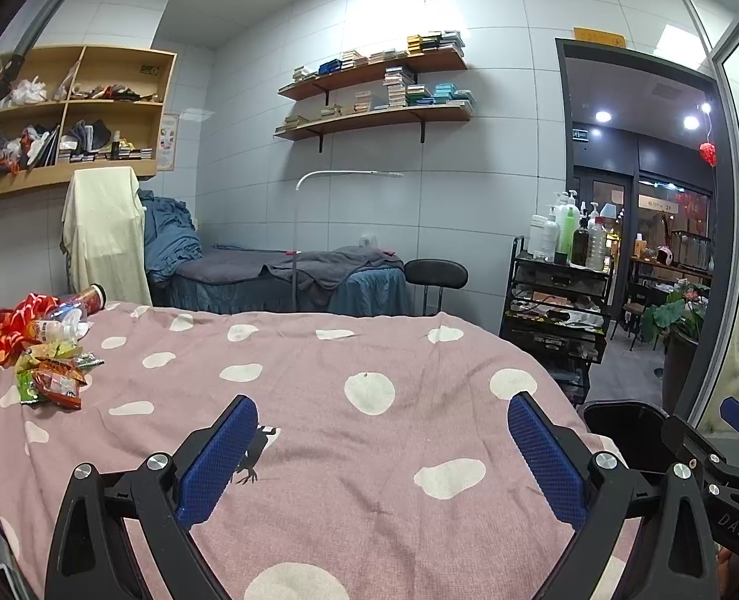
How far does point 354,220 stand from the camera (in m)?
1.787

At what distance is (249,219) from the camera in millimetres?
2287

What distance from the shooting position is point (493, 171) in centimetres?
133.4

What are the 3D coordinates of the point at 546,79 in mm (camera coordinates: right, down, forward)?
(840, -1084, 1061)

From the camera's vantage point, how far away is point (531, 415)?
89mm

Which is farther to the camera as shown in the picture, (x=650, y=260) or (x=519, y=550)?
(x=650, y=260)

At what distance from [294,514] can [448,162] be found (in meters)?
1.582

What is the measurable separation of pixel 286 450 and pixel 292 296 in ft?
3.008

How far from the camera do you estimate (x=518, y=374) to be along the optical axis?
393 millimetres

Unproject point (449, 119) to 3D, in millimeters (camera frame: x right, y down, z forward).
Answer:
(393, -918, 1364)

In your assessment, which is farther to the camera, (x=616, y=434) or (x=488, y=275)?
(x=488, y=275)

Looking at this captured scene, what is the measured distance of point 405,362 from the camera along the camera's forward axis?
0.456 metres

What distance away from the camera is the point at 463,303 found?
5.061 ft

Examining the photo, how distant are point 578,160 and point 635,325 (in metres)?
2.364

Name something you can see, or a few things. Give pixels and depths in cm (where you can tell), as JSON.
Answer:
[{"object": "dark can", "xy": [92, 297]}, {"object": "pink spotted bed cover", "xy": [330, 398], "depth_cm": 38.1}, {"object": "massage bed", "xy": [290, 276], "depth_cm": 112.6}, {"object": "black stool", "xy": [435, 274], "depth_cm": 147.6}, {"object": "clear plastic bottle", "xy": [63, 322]}]

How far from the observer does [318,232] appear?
76.29 inches

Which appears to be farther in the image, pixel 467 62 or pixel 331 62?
pixel 331 62

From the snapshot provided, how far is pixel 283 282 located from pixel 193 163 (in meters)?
2.419
